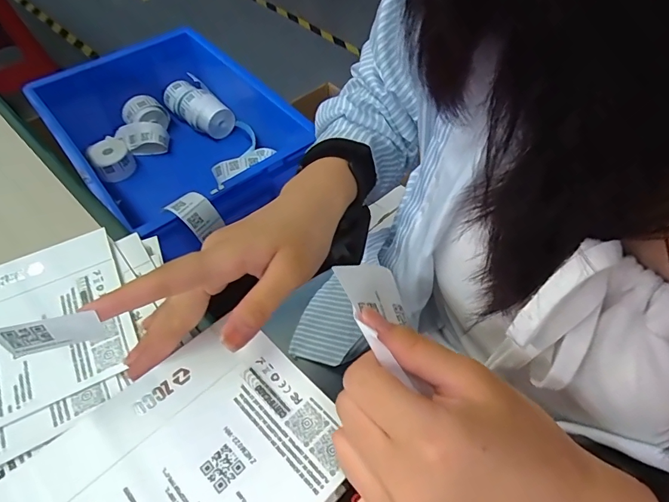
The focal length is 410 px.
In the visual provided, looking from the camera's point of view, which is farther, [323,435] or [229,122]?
[229,122]

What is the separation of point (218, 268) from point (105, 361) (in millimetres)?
98

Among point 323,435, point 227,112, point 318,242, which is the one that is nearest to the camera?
point 323,435

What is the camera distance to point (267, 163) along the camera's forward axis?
567 mm

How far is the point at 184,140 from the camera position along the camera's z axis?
80.5 cm

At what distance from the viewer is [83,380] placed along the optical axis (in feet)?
0.779

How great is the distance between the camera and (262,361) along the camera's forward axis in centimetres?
23.1

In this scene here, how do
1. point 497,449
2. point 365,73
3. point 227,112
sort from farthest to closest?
point 227,112 > point 365,73 > point 497,449

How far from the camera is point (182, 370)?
0.224 m

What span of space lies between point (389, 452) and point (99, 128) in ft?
2.704

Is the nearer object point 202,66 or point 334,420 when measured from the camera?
point 334,420

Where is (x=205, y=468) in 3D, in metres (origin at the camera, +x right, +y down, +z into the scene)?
(-0.061, 0.102, 0.196)

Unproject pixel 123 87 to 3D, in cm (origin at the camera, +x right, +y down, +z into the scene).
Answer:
(-38.9, -30.1, 76.1)

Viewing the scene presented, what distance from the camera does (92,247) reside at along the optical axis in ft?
0.939

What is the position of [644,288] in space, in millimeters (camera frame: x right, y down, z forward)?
(118, 14, 158)

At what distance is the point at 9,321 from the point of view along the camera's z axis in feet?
0.842

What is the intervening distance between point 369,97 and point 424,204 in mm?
139

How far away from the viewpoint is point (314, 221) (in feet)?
0.809

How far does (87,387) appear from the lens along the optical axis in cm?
23.6

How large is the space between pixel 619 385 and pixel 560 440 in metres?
0.046

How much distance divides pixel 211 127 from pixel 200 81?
110 millimetres

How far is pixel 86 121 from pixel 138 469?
742 mm

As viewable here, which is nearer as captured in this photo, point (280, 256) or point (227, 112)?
point (280, 256)
